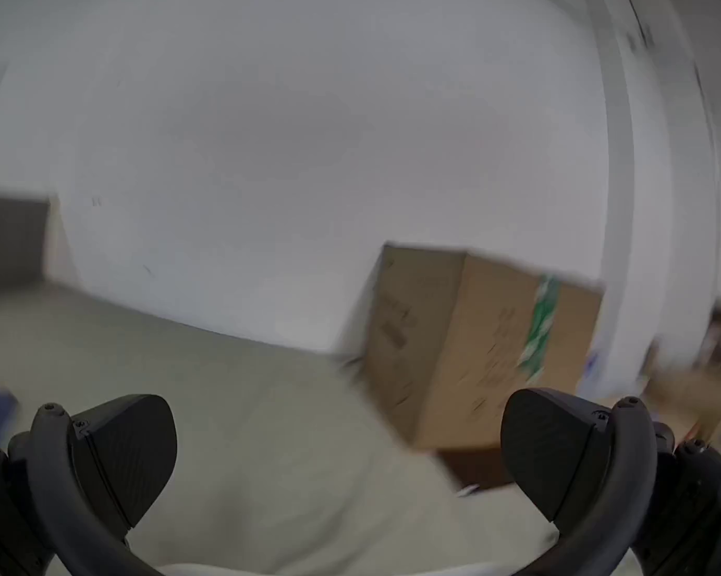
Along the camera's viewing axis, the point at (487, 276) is 61.9 cm out.
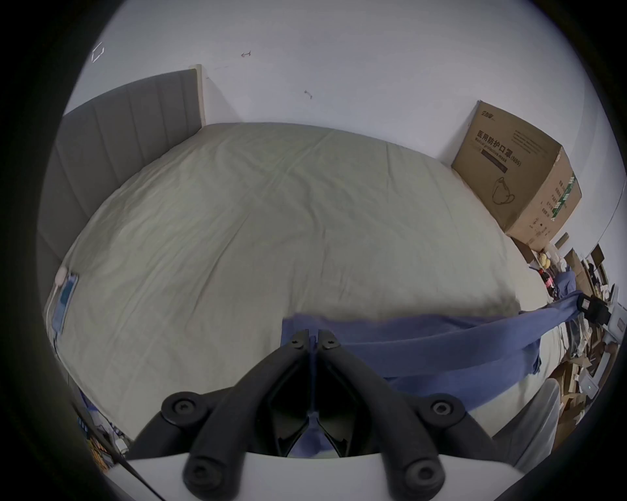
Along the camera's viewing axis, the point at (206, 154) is 50.5 cm out.
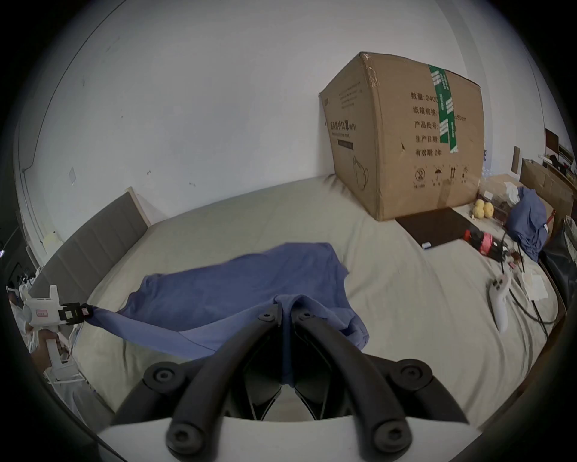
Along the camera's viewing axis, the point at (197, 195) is 106.3 cm out.
